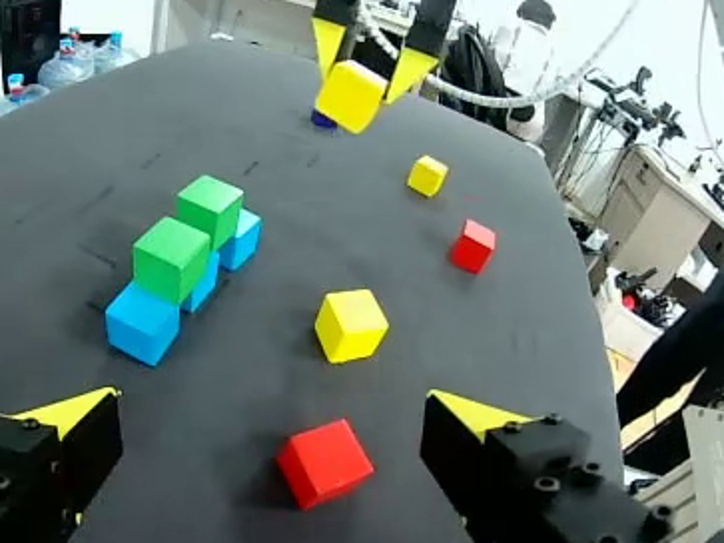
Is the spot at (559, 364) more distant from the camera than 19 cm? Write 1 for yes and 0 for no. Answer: 1
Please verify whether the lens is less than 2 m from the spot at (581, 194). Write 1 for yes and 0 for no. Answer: 0
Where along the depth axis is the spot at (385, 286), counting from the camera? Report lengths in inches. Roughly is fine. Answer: around 13 in
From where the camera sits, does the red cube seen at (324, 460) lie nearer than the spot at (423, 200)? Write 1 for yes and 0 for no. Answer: 1
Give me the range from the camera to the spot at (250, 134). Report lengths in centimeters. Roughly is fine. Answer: around 43 cm
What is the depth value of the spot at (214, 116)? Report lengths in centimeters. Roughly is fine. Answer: around 44 cm
